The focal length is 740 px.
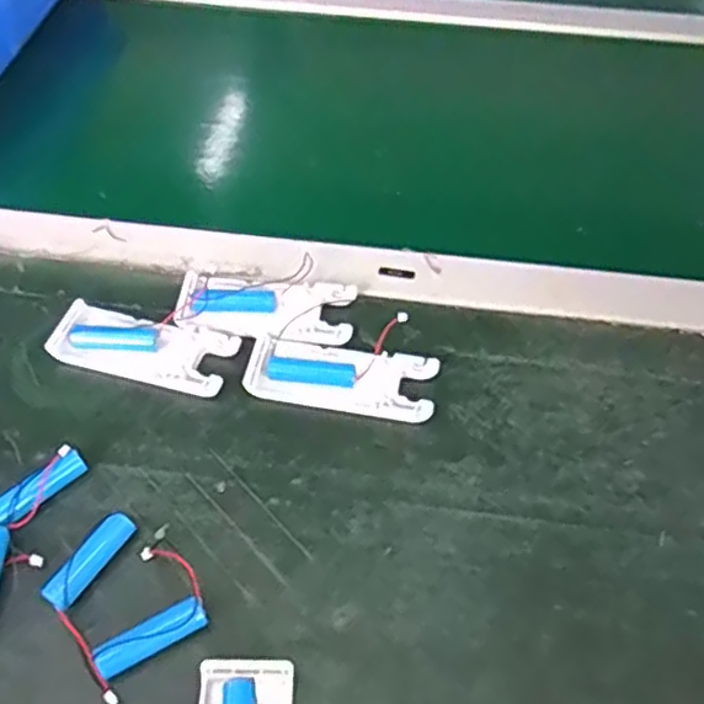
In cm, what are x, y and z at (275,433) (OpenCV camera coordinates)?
(-4.2, 4.5, 40.4)

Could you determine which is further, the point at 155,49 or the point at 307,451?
the point at 155,49

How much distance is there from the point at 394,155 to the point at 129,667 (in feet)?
2.035

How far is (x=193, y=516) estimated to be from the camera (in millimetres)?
374

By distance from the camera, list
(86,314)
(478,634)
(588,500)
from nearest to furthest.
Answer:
(478,634) → (588,500) → (86,314)

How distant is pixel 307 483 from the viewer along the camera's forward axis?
1.269 feet

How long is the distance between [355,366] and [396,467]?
2.59 inches

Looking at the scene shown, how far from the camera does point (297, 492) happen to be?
0.383m

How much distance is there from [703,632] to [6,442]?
1.187 ft

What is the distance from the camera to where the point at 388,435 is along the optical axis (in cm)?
40.5

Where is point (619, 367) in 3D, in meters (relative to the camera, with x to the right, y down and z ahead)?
(0.158, 0.009, 0.435)

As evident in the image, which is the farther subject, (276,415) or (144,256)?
(144,256)

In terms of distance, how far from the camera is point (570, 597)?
1.150 ft

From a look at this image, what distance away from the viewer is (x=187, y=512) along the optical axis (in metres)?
0.375

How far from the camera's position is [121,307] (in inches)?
17.76

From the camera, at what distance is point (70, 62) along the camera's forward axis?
676 mm

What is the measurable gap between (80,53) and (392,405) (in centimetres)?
49.1

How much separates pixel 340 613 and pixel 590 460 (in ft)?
0.515

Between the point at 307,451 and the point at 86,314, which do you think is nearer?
the point at 307,451

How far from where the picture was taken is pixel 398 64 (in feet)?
2.445

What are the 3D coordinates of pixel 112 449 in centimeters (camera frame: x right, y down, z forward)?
(-12.8, 5.2, 39.3)

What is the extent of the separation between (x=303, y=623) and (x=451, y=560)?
77mm

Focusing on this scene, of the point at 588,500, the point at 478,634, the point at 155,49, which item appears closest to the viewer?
the point at 478,634
